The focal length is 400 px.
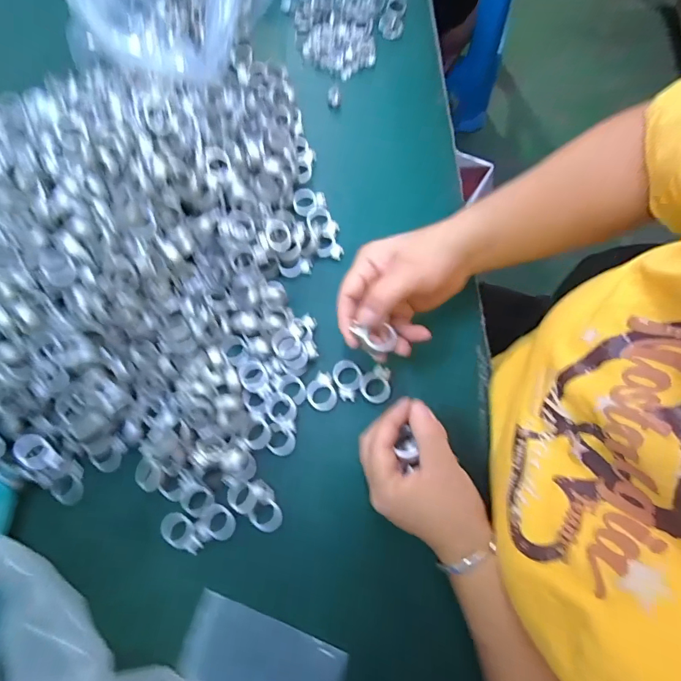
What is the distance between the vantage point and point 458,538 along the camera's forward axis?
0.915 ft

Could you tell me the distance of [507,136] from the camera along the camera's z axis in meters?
1.339

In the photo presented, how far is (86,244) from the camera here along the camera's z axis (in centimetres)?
33.0

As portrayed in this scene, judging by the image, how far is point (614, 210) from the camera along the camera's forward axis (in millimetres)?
336

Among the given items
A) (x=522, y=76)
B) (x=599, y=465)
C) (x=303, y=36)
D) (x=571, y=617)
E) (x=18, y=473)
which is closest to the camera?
(x=571, y=617)

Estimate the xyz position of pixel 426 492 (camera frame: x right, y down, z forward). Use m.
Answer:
(0.059, 0.108, 0.287)

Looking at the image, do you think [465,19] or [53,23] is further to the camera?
[465,19]

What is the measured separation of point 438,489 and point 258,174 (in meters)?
0.336

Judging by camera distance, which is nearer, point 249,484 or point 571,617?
point 571,617

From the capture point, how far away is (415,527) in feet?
0.945

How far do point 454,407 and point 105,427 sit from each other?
329mm

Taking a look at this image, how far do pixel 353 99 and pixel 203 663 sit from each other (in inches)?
23.01

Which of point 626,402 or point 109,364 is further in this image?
point 109,364

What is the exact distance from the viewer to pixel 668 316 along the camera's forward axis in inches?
9.00

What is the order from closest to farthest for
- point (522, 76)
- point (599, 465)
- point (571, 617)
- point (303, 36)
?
point (571, 617) → point (599, 465) → point (303, 36) → point (522, 76)

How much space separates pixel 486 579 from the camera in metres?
0.278

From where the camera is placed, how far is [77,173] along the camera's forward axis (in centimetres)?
32.9

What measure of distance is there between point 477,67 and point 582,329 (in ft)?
4.150

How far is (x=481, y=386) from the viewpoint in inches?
15.15

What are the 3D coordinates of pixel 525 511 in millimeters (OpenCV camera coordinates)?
(112, 106, 257)

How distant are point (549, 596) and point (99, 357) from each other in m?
0.370

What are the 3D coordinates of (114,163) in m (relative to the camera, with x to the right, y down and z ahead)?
(-0.200, -0.155, 0.340)

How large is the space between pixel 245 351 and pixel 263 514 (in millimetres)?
150
